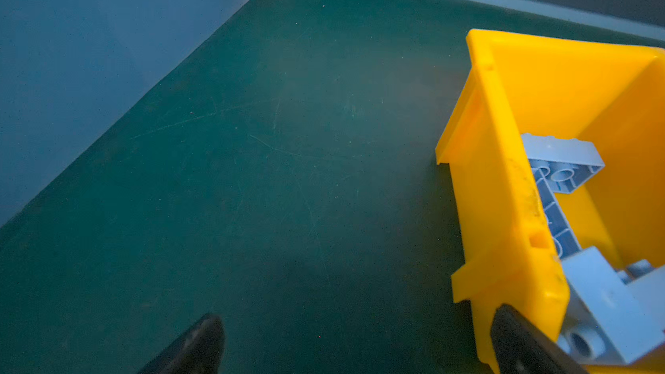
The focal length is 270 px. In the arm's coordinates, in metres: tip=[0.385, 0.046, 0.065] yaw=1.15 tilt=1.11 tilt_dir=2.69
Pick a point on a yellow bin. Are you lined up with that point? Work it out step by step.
Yellow bin: pixel (619, 97)
Where the gripper would land if it went straight down: (346, 330)
Offset right in the image ~ 0.168 m
Offset up in the image ~ 0.112 m
Image right, in the arm's axes = (cos(yaw), sin(yaw)) = (cos(1.15), sin(1.15)) = (0.408, 0.913)
Image up, in the arm's axes = (-sin(yaw), cos(yaw)) = (-0.913, 0.408)
Move = offset right * image right + offset up * image up = 0.168 * (0.408, 0.913) + 0.112 * (-0.913, 0.408) = (-0.034, 0.199) m
Target = tip + move = (0.385, 0.046) + (-0.034, 0.199) = (0.351, 0.245) m
Length of the move = sqrt((-0.034)**2 + 0.199**2) = 0.202 m
Lined up (within 0.02 m)? 0.202 >= 0.02, so no
